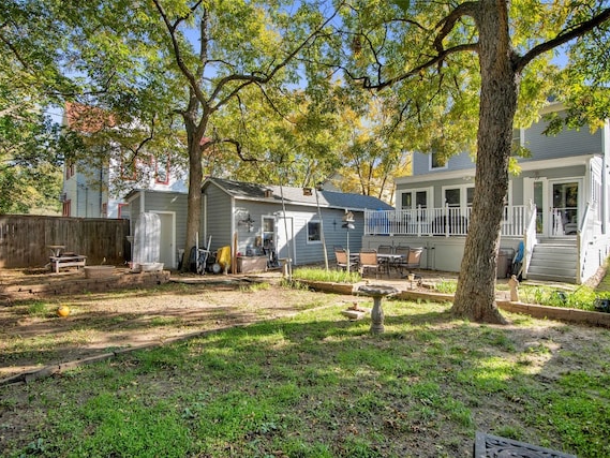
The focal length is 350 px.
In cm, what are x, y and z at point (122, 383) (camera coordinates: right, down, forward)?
(-185, 156, 358)

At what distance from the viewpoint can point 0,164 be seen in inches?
527

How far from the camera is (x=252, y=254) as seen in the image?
1387 centimetres

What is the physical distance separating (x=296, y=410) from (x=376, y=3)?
27.7 feet

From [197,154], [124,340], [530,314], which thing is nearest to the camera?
[124,340]

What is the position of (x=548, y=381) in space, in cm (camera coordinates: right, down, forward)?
(252, 158, 362)

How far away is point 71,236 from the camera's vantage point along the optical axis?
1401 centimetres

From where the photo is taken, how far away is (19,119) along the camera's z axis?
10.6 m

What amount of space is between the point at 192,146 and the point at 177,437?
11.9 m

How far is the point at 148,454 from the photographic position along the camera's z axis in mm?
2406

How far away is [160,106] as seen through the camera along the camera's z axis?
9.70m

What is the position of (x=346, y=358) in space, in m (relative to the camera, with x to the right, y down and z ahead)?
(0.50, 1.54, 4.19)

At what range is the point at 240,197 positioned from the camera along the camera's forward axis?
13442mm

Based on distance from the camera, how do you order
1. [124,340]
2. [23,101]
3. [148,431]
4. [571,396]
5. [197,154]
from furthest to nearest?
[197,154] > [23,101] > [124,340] > [571,396] > [148,431]

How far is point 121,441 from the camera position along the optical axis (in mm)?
2542

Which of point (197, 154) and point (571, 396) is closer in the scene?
point (571, 396)

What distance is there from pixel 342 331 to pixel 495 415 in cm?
263

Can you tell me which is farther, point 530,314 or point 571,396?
point 530,314

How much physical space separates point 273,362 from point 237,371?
0.47m

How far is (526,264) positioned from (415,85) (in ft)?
20.2

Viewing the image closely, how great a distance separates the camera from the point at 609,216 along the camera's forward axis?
15220 mm

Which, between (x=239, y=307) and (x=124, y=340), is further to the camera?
(x=239, y=307)

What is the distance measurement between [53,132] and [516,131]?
19032mm
